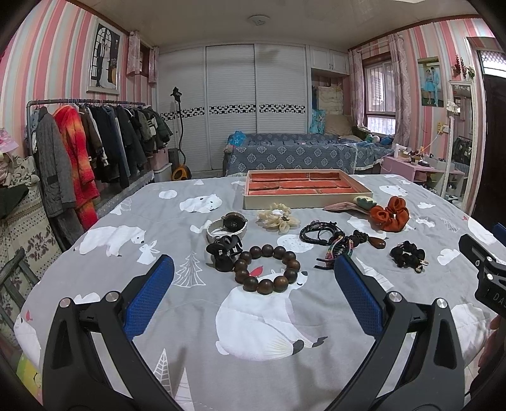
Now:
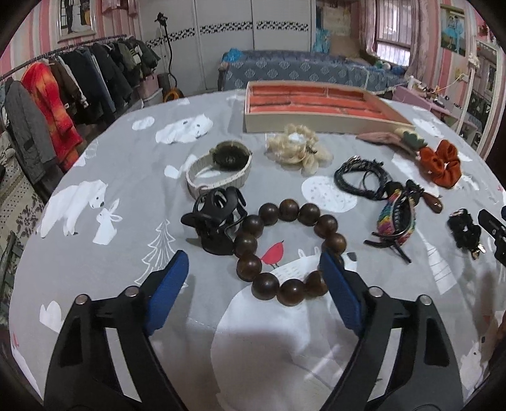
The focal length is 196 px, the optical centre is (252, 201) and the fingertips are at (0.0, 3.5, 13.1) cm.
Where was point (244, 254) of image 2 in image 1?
[239, 268]
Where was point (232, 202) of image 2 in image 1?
[234, 241]
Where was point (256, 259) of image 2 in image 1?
[246, 271]
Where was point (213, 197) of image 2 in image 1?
[224, 239]
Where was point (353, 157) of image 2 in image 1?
[314, 221]
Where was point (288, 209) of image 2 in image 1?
[267, 249]
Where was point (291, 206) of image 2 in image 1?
[268, 248]
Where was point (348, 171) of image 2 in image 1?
[309, 230]
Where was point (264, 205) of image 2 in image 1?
[252, 247]
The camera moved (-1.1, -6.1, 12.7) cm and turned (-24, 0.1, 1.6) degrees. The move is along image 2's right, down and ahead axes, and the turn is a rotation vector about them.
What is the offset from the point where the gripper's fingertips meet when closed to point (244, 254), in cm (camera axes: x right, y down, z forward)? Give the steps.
In image 1: (239, 268)
Lens distortion: small
Corrected for the turn = (239, 268) rotated by (24, -0.1, -1.6) degrees = (240, 184)
Parallax in y = 184 - 254 = -70 px
Pixels from centre = 184 - 201 = -17 px
Depth = (focal length * move down - pixels from centre * move ahead) / parallax = (196 * (-6.1) - (-17) * 12.7) / (-70) = (-1195.6 - (-215.9)) / (-70) = -979.7 / (-70) = 14.0 cm
Right of the camera = (x - centre x) * depth / focal length = (244 - 252) * 14.0 / 196 = -0.6 cm
Down from the camera = (y - centre y) * depth / focal length = (254 - 201) * 14.0 / 196 = 3.8 cm
Offset = (right, down, depth) - fingertips = (-0.6, 3.8, 14.0) - (0.0, 3.5, 13.1) = (-0.6, 0.3, 0.9) cm
Is that point where the fingertips would close? maybe
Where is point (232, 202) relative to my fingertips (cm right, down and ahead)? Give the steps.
In image 1: (234, 241)
Lens distortion: small
Corrected for the turn = (234, 241) rotated by (24, -0.1, -1.6) degrees = (234, 158)
Parallax in y = 158 - 202 = -44 px
Pixels from centre = 158 - 201 = -43 px
Depth = (focal length * move down - pixels from centre * move ahead) / parallax = (196 * (-6.1) - (-43) * 12.7) / (-44) = (-1195.6 - (-546.1)) / (-44) = -649.5 / (-44) = 14.8 cm
Right of the camera = (x - centre x) * depth / focal length = (232 - 252) * 14.8 / 196 = -1.5 cm
Down from the camera = (y - centre y) * depth / focal length = (202 - 201) * 14.8 / 196 = 0.1 cm
Offset = (right, down, depth) - fingertips = (-1.5, 0.1, 14.8) - (0.0, 3.5, 13.1) = (-1.5, -3.4, 1.7) cm
Is that point where the fingertips would close? no
